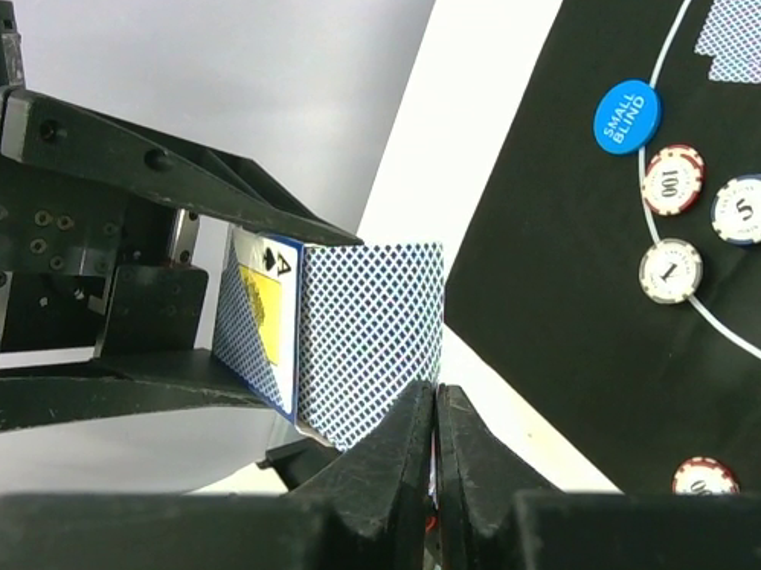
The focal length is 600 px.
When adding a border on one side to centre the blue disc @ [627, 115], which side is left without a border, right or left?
Left.

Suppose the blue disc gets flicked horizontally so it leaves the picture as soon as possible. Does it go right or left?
Right.

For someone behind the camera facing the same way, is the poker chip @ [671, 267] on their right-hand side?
Yes.

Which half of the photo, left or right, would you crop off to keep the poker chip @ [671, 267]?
Left.

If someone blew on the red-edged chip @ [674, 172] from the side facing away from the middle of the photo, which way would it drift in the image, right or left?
Left.

